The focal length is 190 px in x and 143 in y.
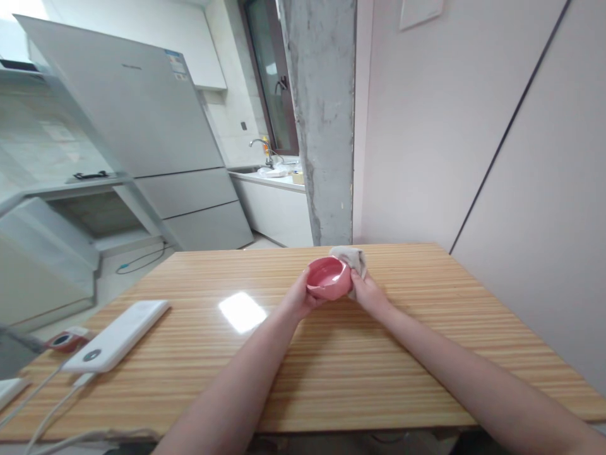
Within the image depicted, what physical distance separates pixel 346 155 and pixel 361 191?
184mm

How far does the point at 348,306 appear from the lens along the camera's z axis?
41.8 cm

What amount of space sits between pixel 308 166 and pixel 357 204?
0.940ft

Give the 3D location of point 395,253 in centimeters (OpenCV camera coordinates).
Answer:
(28.3, 10.4, 56.4)

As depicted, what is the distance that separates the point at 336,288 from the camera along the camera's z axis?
0.361 m

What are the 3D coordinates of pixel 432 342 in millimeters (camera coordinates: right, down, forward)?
(190, 221, 264)

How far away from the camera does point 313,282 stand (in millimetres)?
440

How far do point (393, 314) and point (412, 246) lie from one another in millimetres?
362

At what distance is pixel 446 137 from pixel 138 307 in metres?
0.973

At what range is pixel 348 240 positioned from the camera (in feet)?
2.829

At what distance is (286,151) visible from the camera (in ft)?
6.756

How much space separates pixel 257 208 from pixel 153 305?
132.6 centimetres

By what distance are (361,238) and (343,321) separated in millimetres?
561

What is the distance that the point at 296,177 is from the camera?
112.1 centimetres

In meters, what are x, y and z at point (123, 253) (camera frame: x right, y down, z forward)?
(-1.790, 0.348, 2.246)

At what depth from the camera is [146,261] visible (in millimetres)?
2044

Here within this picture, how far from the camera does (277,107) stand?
179.5 centimetres

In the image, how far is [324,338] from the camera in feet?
1.161
